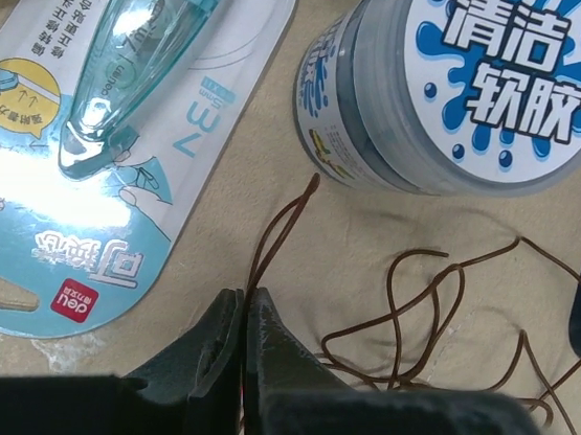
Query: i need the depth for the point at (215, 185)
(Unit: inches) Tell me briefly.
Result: Around 6.2 in.
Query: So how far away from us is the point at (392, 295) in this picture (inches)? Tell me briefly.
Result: Its depth is about 7.1 in.
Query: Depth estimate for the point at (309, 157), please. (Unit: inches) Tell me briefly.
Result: 6.6 in.
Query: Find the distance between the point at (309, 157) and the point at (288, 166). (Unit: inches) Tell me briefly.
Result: approx 0.3 in
